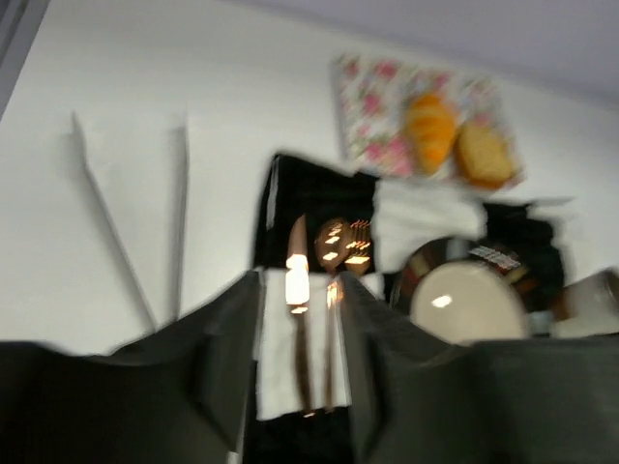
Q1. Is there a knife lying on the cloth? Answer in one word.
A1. Yes

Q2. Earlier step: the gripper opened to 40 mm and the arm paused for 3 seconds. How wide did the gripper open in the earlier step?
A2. The gripper opened to 40 mm.

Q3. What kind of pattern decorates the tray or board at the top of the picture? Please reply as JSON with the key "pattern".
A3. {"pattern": "floral"}

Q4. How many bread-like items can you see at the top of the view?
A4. Two bread-like items

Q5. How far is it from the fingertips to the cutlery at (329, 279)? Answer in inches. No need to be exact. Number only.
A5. 11

